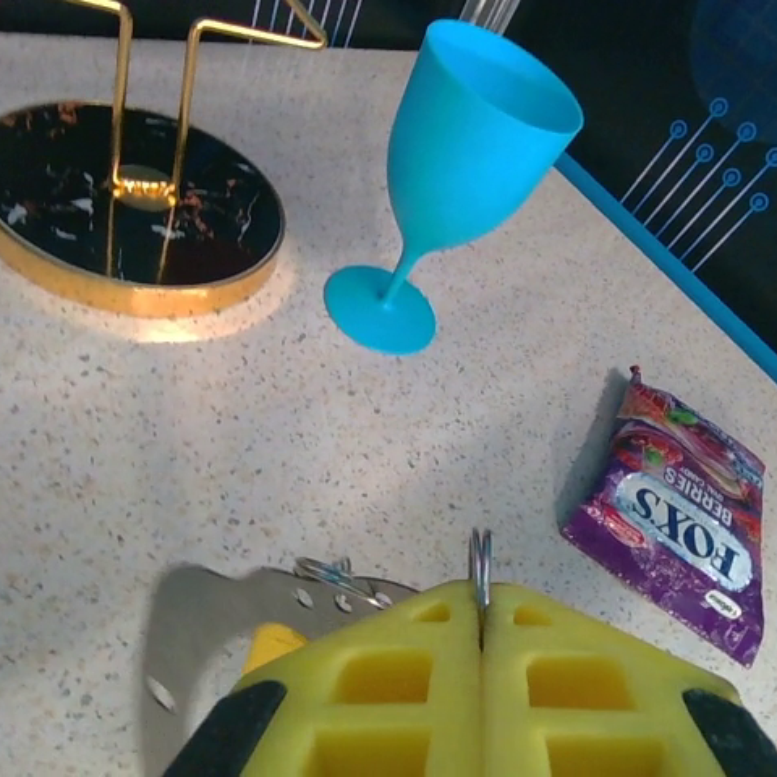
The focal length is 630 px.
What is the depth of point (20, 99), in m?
0.369
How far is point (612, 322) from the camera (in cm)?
52.3
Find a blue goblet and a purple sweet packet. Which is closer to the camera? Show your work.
Blue goblet: pixel (486, 120), depth ≈ 26.7 cm
Purple sweet packet: pixel (670, 518), depth ≈ 37.4 cm
Comparison: 26.7 < 37.4
Closer: blue goblet
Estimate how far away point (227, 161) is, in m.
0.389
